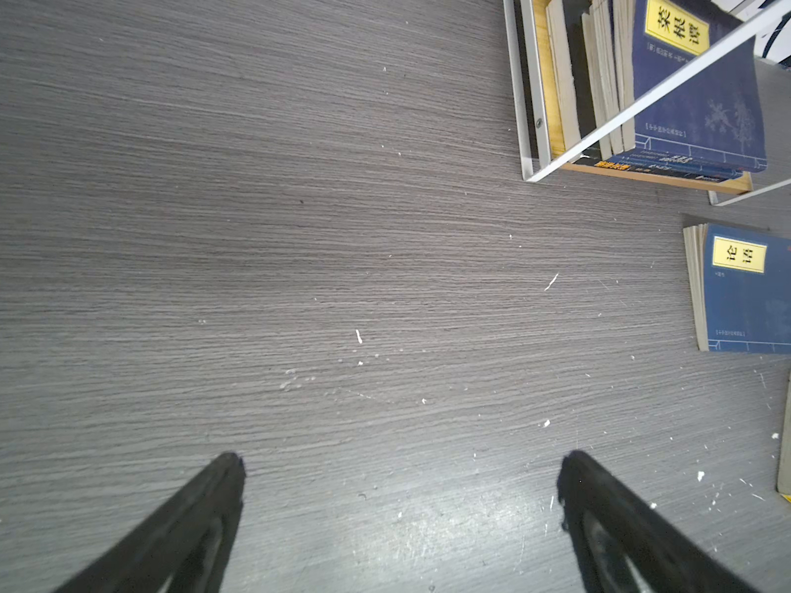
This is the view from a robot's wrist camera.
Operator: Left of the end effector or right of it, where's the navy book near (x=702, y=124)? Answer in a sentence.
Robot: The lateral correction needed for the navy book near (x=702, y=124) is to the right.
Operator: In gripper-forward terms, how far away is the navy book near (x=702, y=124) from the tips? Answer in a sentence.
Robot: The navy book near (x=702, y=124) lies ahead of the gripper tips, along the gripper axis, by 9.9 inches.
Operator: Estimate the vertical offset, in the end effector's frame, from the end-effector axis to the navy book near (x=702, y=124). Answer in a sentence.
Robot: The up/down move of the end effector in its own frame that lines it up with the navy book near (x=702, y=124) is 2.9 inches up.
